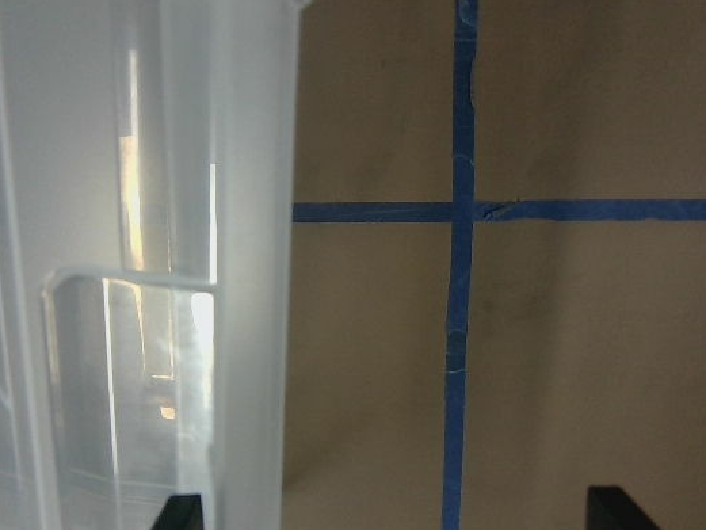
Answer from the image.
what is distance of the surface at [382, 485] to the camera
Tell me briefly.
Looks like 349 mm.
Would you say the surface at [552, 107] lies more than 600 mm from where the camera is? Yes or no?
No.
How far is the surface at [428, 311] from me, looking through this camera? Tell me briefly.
316 mm, roughly.
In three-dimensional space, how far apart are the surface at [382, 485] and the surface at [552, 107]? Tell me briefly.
Roughly 218 mm.
